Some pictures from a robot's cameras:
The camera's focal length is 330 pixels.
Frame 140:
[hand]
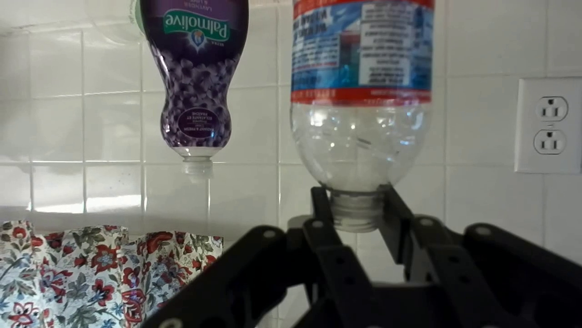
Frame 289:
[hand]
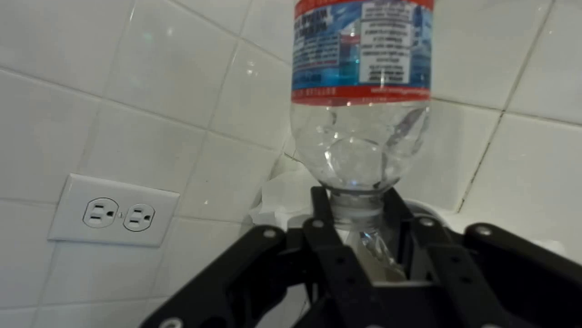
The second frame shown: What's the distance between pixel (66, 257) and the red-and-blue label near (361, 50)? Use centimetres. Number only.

34.8

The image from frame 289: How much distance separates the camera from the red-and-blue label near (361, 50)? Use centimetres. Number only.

12.8

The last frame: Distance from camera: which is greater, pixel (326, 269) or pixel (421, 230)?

pixel (421, 230)

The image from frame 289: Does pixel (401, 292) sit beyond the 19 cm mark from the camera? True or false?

false

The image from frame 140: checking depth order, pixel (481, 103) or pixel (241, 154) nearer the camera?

pixel (481, 103)

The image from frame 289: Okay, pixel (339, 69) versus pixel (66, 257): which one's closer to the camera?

pixel (339, 69)

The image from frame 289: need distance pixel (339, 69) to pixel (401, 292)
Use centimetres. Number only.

8.4

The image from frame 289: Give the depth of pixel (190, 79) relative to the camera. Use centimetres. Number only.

35.0

